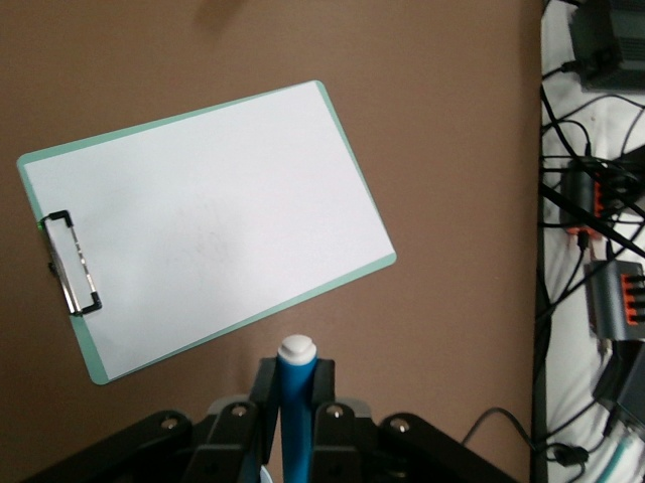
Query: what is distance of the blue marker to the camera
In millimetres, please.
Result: 154
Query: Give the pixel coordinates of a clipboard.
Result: column 203, row 231
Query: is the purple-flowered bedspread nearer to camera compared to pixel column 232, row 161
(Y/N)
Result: not found
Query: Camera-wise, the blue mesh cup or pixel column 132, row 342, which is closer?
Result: not in view
